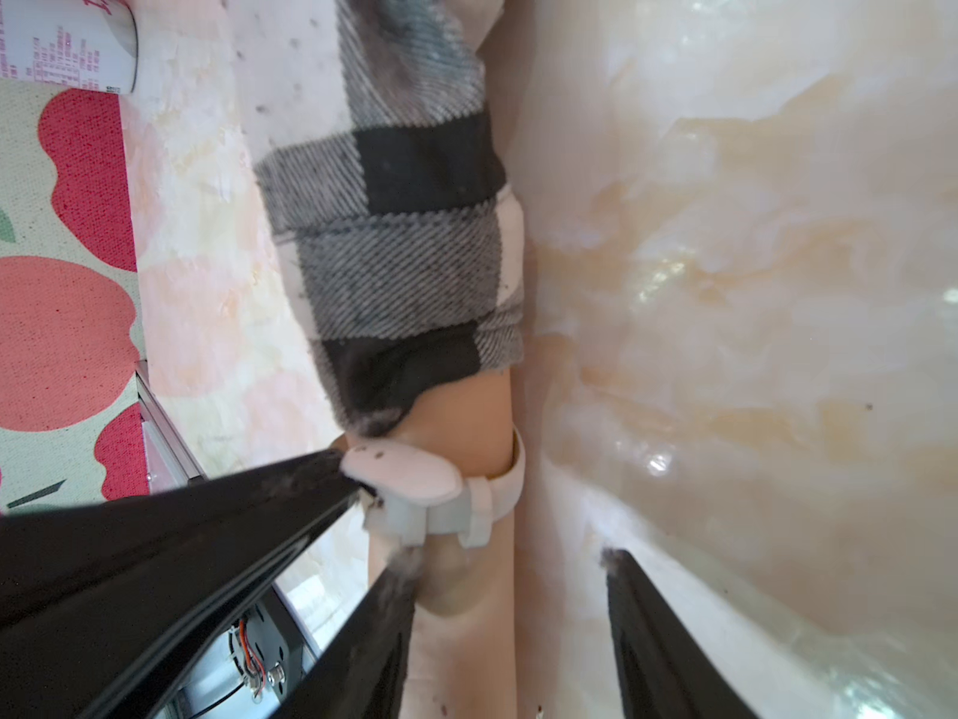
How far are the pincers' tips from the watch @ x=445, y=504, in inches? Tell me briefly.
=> That's about 1.1in.
